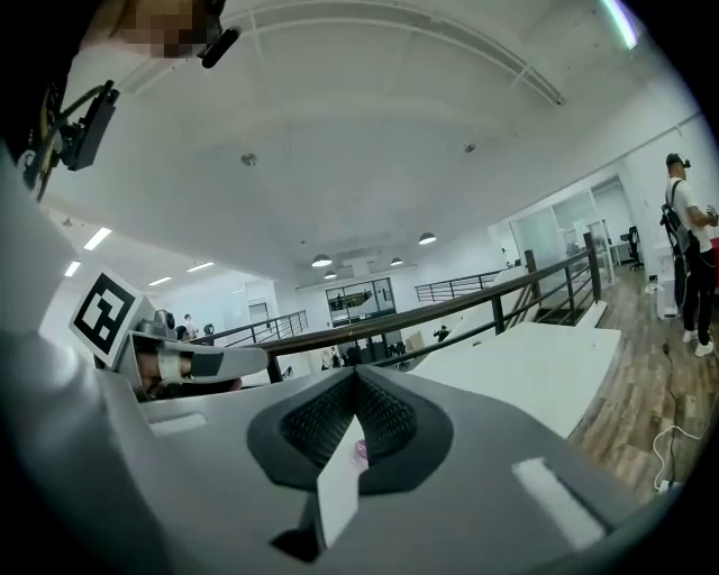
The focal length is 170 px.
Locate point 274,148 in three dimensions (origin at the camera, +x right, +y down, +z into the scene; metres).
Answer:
(-1.164, -1.864, 1.793)

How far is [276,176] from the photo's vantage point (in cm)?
222.9

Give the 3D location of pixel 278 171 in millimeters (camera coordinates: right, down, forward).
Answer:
(-1252, -1743, 2151)

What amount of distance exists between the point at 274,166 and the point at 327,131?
91.5 cm

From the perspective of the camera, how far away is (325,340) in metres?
0.793

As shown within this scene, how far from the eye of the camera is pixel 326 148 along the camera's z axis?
208.3 cm

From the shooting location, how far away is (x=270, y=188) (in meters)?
2.375

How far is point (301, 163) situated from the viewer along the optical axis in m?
2.180

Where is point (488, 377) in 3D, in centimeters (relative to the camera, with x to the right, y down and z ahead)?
(46.9, 33.9, 49.1)

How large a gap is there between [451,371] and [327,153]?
9.692 feet

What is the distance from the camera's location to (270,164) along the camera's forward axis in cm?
198.8

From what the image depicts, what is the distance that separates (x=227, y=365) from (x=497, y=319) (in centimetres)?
130.1

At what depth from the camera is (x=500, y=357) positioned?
1.918ft

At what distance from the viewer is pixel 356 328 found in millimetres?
818

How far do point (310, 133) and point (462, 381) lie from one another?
2.904 metres

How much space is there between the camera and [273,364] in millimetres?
774
